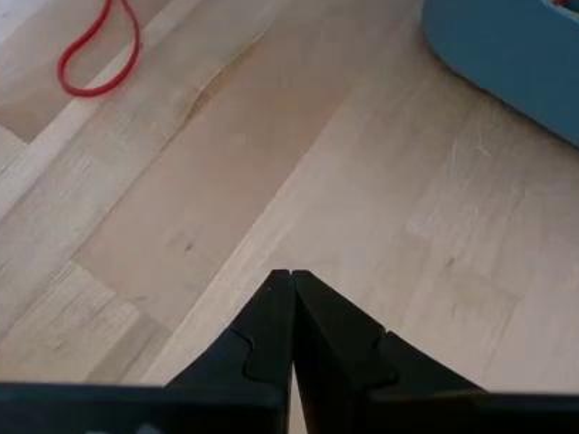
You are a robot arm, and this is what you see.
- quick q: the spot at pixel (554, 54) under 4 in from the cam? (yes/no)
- no
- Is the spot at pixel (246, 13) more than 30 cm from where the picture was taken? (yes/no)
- no
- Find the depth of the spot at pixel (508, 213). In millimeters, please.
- 189 mm
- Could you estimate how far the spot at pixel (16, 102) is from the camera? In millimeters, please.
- 179 mm
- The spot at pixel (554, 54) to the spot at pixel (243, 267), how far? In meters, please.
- 0.127 m
